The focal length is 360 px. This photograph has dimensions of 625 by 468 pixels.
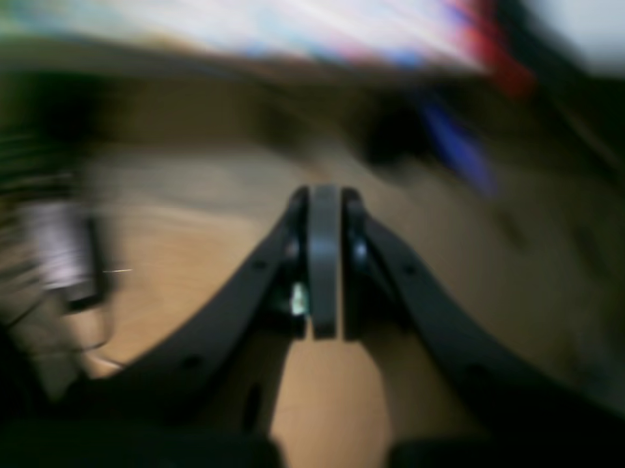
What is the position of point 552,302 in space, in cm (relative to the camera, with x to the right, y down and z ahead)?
(21.0, 6.0, 29.9)

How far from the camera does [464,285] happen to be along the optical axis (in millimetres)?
273

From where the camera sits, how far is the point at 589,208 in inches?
10.88

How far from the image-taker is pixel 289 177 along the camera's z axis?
230 millimetres

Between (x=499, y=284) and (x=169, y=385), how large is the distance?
285 millimetres

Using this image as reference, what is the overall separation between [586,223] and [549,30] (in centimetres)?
15.5

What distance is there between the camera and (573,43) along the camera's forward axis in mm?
224

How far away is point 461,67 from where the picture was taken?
21.4 cm

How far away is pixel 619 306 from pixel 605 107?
0.189 meters

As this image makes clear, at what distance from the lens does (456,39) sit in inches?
8.19

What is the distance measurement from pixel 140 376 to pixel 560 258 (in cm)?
32.7

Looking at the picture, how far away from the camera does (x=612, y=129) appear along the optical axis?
0.844ft

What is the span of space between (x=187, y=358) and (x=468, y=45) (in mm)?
232

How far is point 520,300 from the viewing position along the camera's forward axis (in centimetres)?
29.1

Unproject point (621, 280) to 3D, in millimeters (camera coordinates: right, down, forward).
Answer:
(282, 42, 309)

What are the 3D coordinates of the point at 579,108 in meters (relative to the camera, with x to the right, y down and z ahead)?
(0.191, -0.090, 0.244)

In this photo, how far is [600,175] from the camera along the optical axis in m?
0.268
